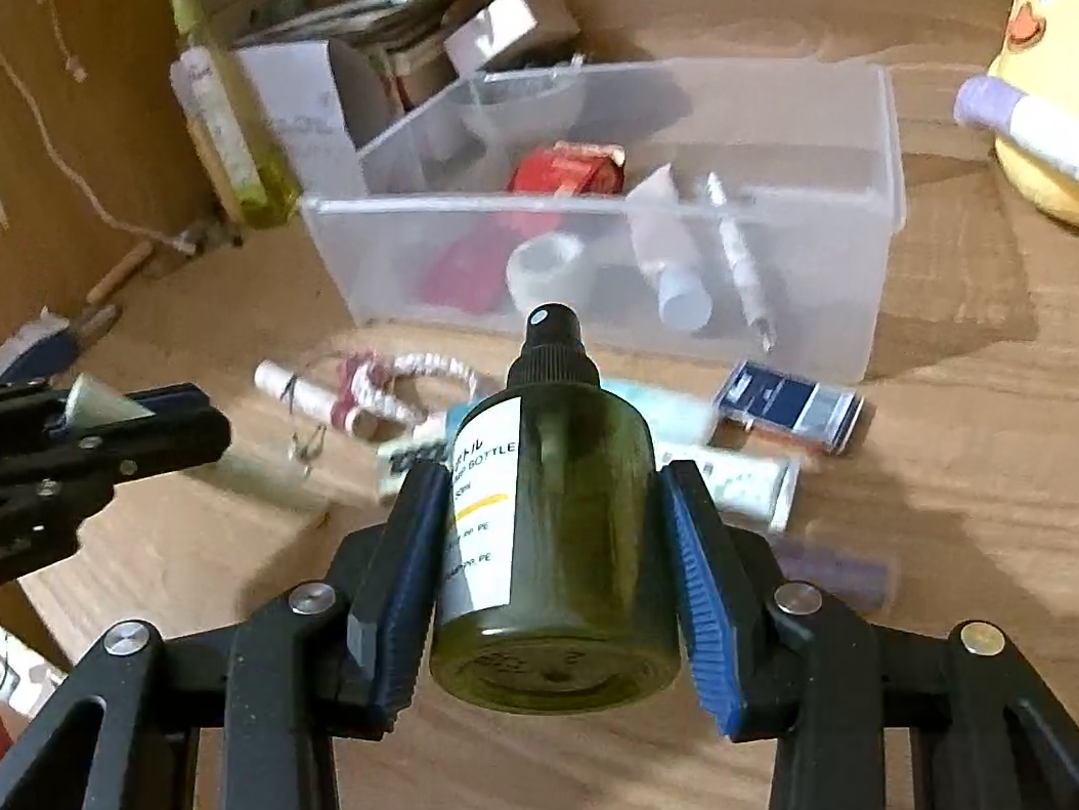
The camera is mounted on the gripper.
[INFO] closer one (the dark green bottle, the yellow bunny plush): the dark green bottle
